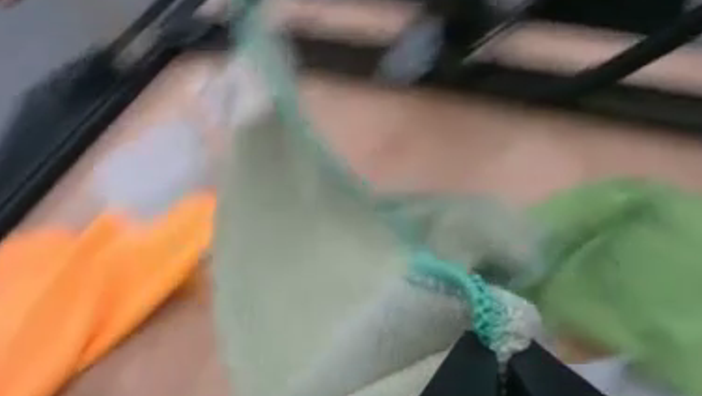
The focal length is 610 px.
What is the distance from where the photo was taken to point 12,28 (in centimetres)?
262.1

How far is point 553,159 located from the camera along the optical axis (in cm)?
65.0

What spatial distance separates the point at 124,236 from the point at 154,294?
70 millimetres

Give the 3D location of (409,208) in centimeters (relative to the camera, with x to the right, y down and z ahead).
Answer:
(5.5, 1.0, 55.7)

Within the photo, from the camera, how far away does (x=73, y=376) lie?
1.697 feet

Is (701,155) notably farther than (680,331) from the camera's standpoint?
Yes

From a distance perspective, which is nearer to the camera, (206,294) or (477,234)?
(477,234)

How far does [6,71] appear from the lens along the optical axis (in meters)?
2.414

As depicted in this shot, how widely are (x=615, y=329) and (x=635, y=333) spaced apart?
1.7cm

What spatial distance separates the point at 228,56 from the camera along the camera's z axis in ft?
2.701

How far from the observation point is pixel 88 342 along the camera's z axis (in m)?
0.524

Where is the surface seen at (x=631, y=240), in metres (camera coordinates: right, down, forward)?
(0.255, 0.037, 0.518)

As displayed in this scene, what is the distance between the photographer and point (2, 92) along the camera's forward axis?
233.0 centimetres

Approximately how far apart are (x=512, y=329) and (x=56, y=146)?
0.696m

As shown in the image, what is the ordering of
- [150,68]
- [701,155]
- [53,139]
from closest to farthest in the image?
[701,155] < [53,139] < [150,68]

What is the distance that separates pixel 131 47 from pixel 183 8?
107 millimetres

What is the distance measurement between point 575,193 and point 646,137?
156 millimetres

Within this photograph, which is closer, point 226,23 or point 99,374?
point 99,374

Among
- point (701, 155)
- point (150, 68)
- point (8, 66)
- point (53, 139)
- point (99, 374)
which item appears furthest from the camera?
point (8, 66)

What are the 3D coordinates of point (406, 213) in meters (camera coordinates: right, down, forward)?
(0.051, 0.015, 0.547)

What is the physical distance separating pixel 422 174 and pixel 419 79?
0.164 metres

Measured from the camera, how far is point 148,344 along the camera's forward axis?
1.746ft

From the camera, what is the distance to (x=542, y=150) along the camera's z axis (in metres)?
0.661
